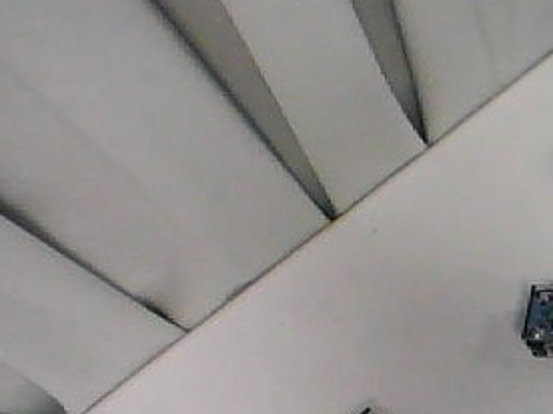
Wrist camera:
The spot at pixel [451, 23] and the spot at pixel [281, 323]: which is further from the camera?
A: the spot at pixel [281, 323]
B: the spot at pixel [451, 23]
A
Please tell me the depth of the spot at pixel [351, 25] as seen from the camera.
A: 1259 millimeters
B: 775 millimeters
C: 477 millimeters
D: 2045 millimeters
C
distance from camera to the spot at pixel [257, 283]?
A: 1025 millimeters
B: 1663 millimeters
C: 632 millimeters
C
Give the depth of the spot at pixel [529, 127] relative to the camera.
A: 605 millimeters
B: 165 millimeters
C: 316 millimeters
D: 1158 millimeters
A
